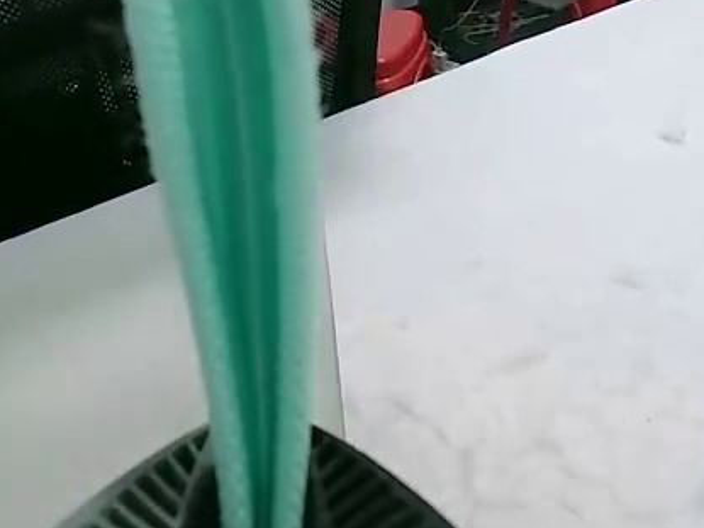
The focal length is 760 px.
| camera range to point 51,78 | 49.4 cm |
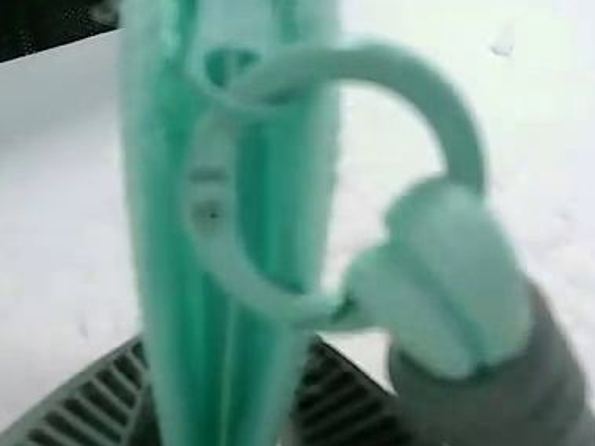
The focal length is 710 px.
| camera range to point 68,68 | 44.0 cm |
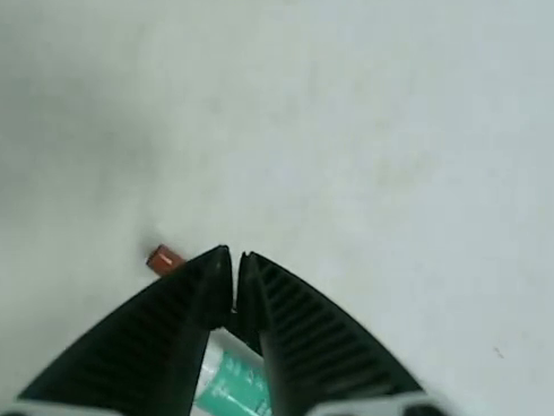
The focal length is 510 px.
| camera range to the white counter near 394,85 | 19.2 cm |
